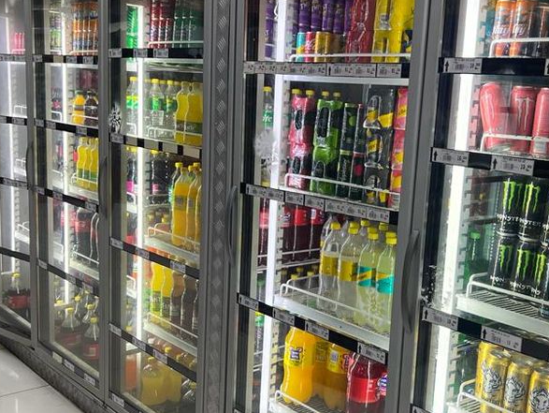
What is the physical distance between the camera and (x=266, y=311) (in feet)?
8.41

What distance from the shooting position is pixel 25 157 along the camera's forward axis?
4451 millimetres

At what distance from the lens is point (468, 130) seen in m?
1.99

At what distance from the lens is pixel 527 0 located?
1.85 m

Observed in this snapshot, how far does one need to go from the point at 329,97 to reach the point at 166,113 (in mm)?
1057

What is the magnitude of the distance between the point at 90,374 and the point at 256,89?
1913mm

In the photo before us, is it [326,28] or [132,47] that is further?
[132,47]

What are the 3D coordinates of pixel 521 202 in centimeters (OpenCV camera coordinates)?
(69, -1, 192)

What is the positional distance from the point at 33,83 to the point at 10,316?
166 centimetres

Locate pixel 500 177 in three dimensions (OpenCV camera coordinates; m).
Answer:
(0.68, -0.09, 2.06)

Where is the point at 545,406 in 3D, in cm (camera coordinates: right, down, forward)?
(73, 54, 184)

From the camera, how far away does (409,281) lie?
6.43 ft

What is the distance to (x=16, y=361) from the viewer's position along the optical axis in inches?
182

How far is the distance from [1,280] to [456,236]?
3865mm

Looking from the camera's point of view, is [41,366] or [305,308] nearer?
[305,308]

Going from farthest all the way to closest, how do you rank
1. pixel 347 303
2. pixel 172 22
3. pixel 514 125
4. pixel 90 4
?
pixel 90 4
pixel 172 22
pixel 347 303
pixel 514 125

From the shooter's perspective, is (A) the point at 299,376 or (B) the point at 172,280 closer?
(A) the point at 299,376

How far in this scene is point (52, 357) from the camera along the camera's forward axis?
404cm

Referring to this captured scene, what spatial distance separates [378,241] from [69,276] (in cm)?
201

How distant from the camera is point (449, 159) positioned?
73.5 inches

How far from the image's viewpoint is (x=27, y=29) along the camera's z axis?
389 cm

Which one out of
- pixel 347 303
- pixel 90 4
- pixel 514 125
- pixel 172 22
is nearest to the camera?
pixel 514 125

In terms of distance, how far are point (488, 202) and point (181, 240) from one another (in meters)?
1.61
